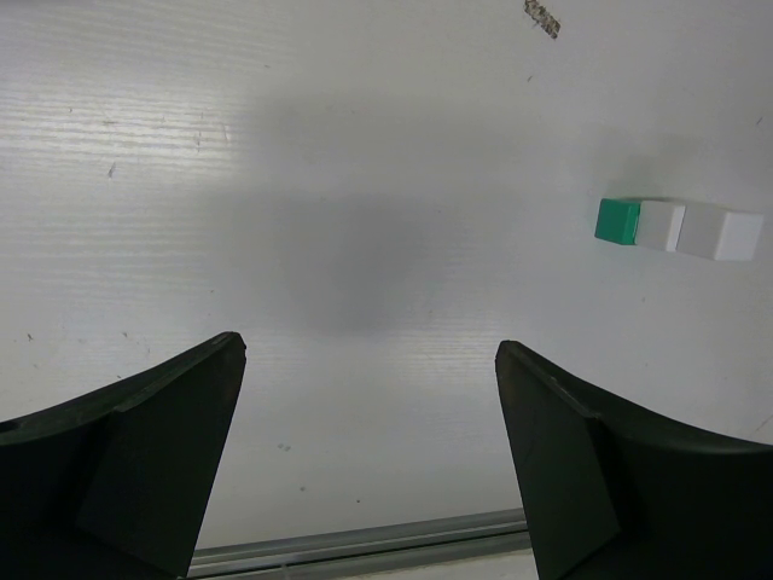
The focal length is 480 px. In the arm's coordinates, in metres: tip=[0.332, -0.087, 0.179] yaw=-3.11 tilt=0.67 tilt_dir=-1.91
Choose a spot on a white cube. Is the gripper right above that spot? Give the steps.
White cube: pixel (715, 232)
Spot straight below the gripper: (307, 255)
Offset right in the picture ≈ 0.233 m
Offset up in the picture ≈ 0.019 m
Picture right, in the arm's axes = (cos(yaw), sin(yaw)) = (cos(-3.11), sin(-3.11)) = (-1.000, -0.032)
Picture up, in the arm's axes = (-sin(yaw), cos(yaw)) = (0.032, -1.000)
Move = offset right × picture right + offset up × picture up = 0.233 × (-1.000, -0.032) + 0.019 × (0.032, -1.000) = (-0.232, -0.026) m
New position = tip + move = (0.332, -0.087) + (-0.232, -0.026) = (0.100, -0.113) m
Length of the move = √((-0.232)² + (-0.026)²) = 0.233 m
Lined up (within 0.02 m)? 0.233 ≥ 0.02, so no
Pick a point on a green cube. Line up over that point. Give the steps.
Green cube: pixel (619, 214)
Spot straight below the gripper: (307, 255)
Offset right in the picture ≈ 0.218 m
Offset up in the picture ≈ 0.023 m
Picture right, in the arm's axes = (cos(yaw), sin(yaw)) = (cos(-3.11), sin(-3.11)) = (-1.000, -0.032)
Picture up, in the arm's axes = (-sin(yaw), cos(yaw)) = (0.032, -1.000)
Move = offset right × picture right + offset up × picture up = 0.218 × (-1.000, -0.032) + 0.023 × (0.032, -1.000) = (-0.217, -0.030) m
New position = tip + move = (0.332, -0.087) + (-0.217, -0.030) = (0.115, -0.117) m
Length of the move = √((-0.217)² + (-0.030)²) = 0.219 m
Lined up to begin with (within 0.02 m)? 0.219 ≥ 0.02, so no
